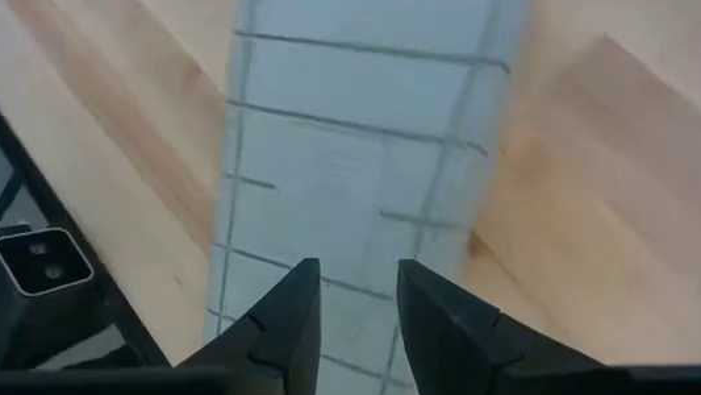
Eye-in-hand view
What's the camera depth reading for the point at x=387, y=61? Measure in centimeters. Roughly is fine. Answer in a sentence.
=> It's about 14 cm away.
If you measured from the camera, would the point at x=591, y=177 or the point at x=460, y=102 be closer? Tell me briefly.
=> The point at x=460, y=102, it seems.
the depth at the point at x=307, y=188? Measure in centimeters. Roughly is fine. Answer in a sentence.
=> The point at x=307, y=188 sits about 15 cm away.
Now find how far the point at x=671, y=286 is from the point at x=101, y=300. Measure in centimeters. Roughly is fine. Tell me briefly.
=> 29 cm or so.
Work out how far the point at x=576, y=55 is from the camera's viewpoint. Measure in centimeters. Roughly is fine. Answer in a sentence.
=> That's 17 cm.
